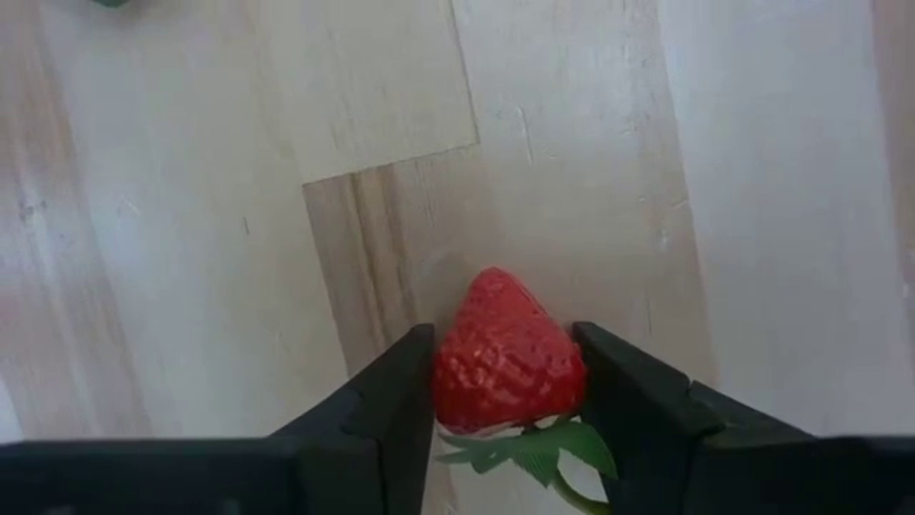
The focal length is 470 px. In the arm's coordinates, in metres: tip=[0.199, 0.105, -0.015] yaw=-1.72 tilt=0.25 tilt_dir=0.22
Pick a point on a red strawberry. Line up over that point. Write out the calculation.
Red strawberry: pixel (509, 365)
Spot straight below the gripper: (504, 339)
Error right in the image ≈ 0.001 m
Error up in the image ≈ 0.001 m
Image right, in the arm's axes = (cos(yaw), sin(yaw)) = (cos(-1.72), sin(-1.72)) = (-0.149, -0.989)
Image up, in the arm's axes = (-sin(yaw), cos(yaw)) = (0.989, -0.149)
Move = error right × image right + error up × image up = 0.001 × (-0.149, -0.989) + 0.001 × (0.989, -0.149) = (0.001, -0.001) m
New position = tip + move = (0.199, 0.105) + (0.001, -0.001) = (0.200, 0.104) m
Length of the move = √(0.001² + (-0.001)²) = 0.001 m
Lined up already (within 0.02 m)? 0.001 < 0.02, so yes
